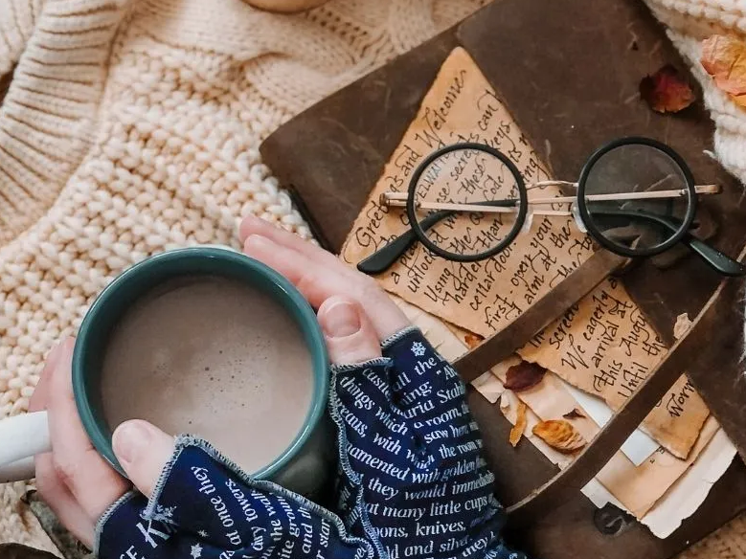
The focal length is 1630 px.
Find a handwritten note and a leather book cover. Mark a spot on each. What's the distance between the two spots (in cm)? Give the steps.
Handwritten note: pixel (522, 268), depth ≈ 66.0 cm
Leather book cover: pixel (561, 115), depth ≈ 66.2 cm
Offset across the image ≈ 6.4 cm
Depth offset = 66.2 - 66.0 = 0.2 cm
Total distance = √(offset across the image² + depth offset²) = √(6.4² + 0.2²) = 6.4 cm
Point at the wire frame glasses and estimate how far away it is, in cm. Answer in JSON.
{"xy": [503, 205], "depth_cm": 65.7}
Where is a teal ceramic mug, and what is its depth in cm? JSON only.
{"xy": [95, 332], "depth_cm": 59.4}
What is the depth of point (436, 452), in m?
0.621
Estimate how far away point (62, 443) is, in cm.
59.9
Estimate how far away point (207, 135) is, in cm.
67.7
